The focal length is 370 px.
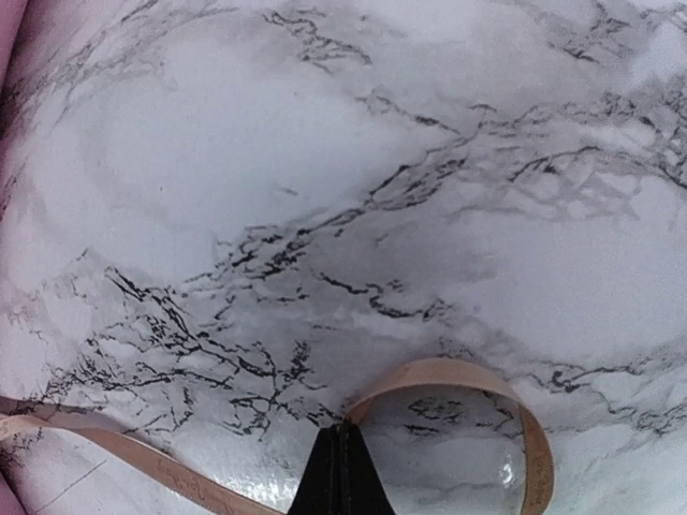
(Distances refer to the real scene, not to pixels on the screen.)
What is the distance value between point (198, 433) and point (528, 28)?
16.4cm

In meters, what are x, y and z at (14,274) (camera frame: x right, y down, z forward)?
(-0.153, 0.009, 0.131)

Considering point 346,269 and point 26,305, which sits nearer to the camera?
point 346,269

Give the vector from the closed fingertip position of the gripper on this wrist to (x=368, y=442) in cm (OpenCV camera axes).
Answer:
(0.8, 0.0, 0.1)

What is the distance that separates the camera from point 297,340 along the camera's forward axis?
9.9 centimetres

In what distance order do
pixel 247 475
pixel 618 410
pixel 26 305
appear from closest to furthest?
1. pixel 618 410
2. pixel 247 475
3. pixel 26 305

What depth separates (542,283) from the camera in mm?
86

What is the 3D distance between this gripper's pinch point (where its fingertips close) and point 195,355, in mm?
50

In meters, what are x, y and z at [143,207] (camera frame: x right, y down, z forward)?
(-0.064, -0.016, 0.112)

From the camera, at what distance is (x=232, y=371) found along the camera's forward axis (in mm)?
103

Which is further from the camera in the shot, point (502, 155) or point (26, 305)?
point (26, 305)

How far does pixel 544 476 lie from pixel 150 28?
8.15 inches

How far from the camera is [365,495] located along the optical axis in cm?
6.2

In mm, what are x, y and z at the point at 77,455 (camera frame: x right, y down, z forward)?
(-114, 89, 121)

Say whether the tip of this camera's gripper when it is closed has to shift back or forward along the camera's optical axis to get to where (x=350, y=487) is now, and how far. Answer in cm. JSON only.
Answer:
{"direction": "back", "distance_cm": 2.9}

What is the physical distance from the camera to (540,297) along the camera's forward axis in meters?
0.086

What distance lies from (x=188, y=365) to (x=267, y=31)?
109mm

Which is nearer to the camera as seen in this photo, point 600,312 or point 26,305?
point 600,312

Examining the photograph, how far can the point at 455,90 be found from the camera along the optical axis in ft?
0.299

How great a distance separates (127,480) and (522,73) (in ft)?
0.650

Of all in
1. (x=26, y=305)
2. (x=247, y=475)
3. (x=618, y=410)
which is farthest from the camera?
(x=26, y=305)

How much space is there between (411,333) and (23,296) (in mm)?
168

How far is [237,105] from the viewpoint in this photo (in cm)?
10.5

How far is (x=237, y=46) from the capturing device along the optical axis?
0.106m

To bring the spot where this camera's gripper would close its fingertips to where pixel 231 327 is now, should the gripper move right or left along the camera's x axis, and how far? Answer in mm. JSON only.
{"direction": "left", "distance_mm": 31}

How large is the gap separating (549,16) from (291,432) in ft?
0.488

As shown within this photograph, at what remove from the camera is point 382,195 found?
95 mm
